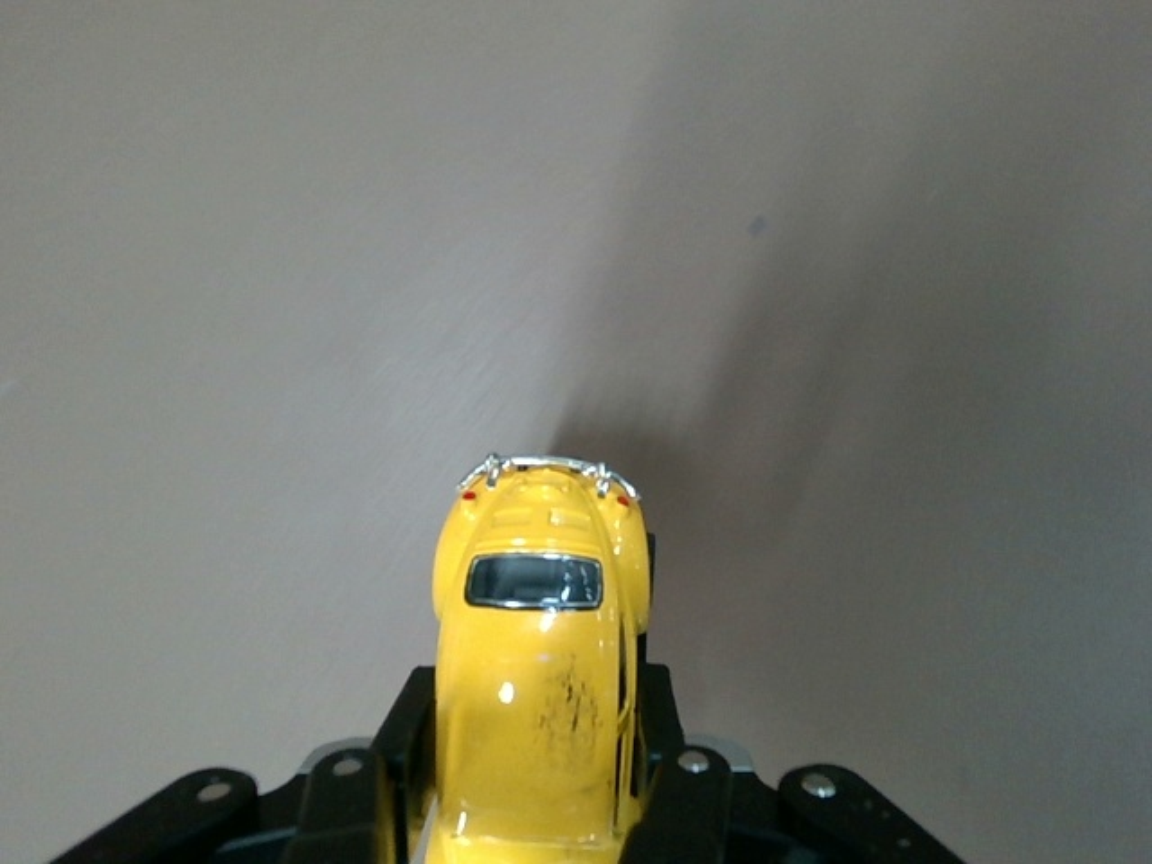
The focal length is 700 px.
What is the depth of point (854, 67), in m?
0.184
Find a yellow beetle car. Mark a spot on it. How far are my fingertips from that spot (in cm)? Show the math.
Where the fingertips would meet: at (537, 703), depth ~ 16.4 cm
Yellow beetle car: at (542, 576), depth ~ 12.5 cm
Forward = object depth - fingertip depth = 12.5 - 16.4 = -3.9 cm
Right of the fingertips ~ 0.3 cm
Down from the fingertips ~ -3.8 cm
Distance = sqrt(forward**2 + right**2 + down**2) = sqrt((-3.9)**2 + 0.3**2 + (-3.8)**2) = 5.5 cm
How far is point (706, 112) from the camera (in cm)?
18.8
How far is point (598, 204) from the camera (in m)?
0.194
